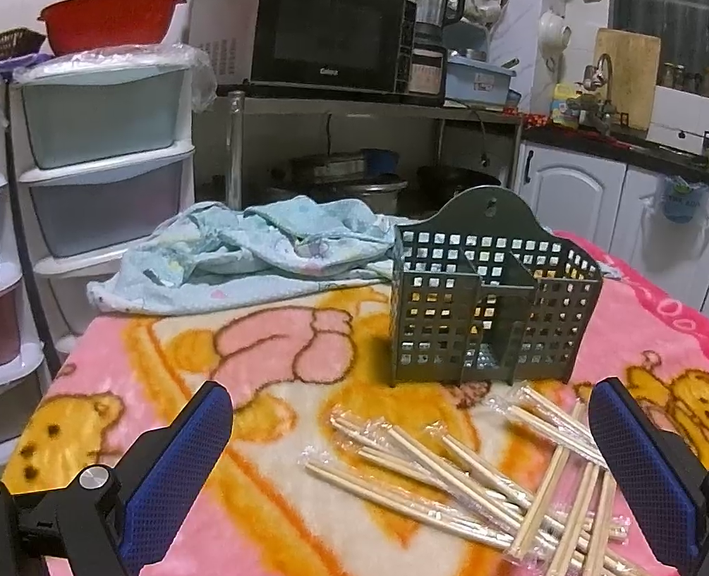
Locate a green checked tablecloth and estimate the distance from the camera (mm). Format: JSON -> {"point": null, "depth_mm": null}
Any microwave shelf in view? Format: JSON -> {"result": true}
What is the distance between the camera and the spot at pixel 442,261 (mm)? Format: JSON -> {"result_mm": 398}
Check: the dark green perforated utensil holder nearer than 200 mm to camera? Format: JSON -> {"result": false}
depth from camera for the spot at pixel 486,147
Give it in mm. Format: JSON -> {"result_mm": 1616}
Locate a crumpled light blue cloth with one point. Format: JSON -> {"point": [250, 252]}
